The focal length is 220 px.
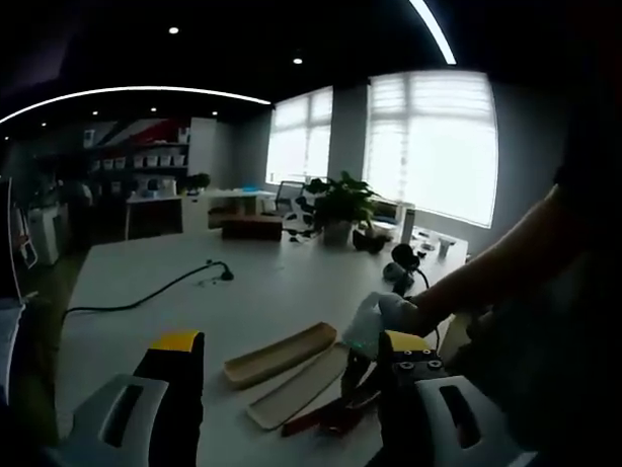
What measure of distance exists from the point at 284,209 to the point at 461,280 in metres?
3.12

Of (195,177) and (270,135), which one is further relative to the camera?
(270,135)

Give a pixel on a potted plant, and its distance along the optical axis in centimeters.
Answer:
(339, 205), 106.9 centimeters

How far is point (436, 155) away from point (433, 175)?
0.870 ft

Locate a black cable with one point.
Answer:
(146,299)

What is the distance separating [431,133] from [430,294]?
2.76 m

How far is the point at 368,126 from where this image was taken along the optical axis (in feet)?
9.24

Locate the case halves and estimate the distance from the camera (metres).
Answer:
(283, 356), 0.347 metres

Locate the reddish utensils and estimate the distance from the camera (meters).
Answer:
[322, 416], 0.228 meters

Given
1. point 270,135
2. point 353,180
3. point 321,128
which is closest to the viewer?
point 353,180

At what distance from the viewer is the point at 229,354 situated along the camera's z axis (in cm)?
33.3

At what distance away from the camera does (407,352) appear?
3.18 inches

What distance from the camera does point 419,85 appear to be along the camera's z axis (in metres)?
2.13

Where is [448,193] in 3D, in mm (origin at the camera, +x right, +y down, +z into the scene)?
(1681, -485, 2202)

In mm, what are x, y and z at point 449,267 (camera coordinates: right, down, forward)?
(680, 164, 884)

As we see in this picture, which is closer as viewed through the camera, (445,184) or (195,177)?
(445,184)

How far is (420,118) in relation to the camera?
225.0 centimetres

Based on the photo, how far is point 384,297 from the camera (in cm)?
19.4

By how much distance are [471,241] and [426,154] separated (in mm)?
1205

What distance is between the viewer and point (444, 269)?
857 mm

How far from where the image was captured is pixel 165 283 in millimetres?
526
